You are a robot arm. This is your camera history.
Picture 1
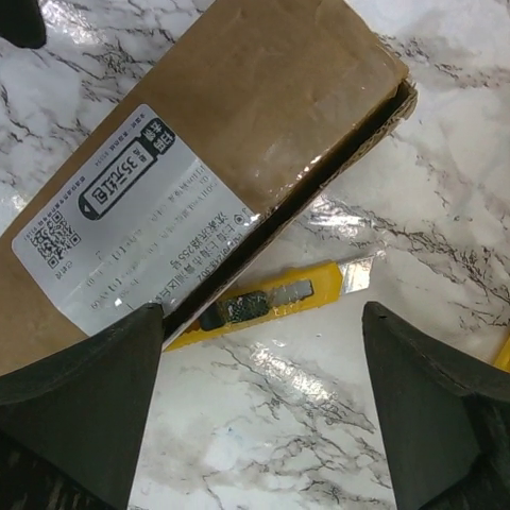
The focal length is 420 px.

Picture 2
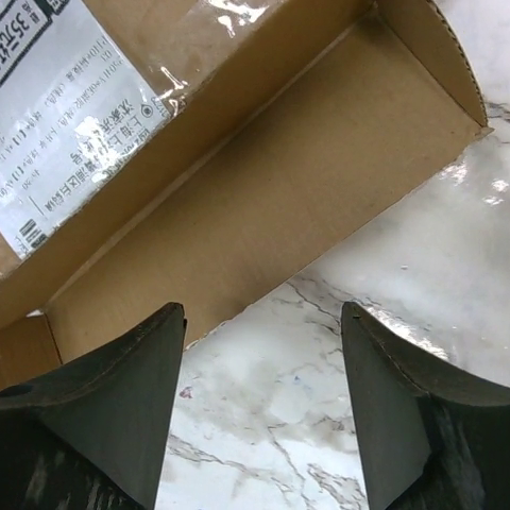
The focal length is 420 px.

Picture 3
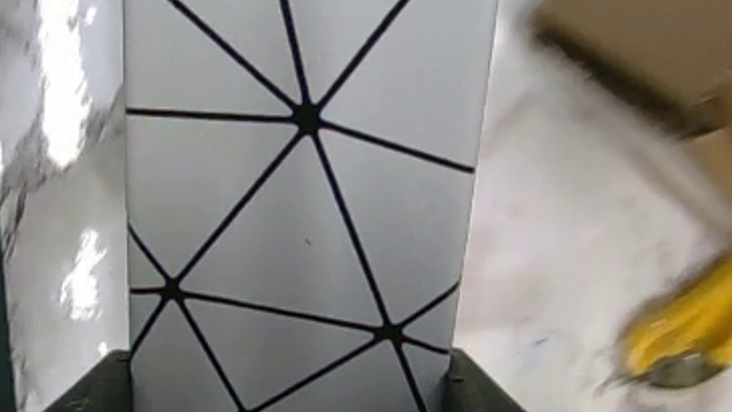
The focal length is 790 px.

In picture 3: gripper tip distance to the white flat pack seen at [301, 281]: 0.030 m
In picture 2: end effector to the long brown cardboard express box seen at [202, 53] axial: 0.037 m
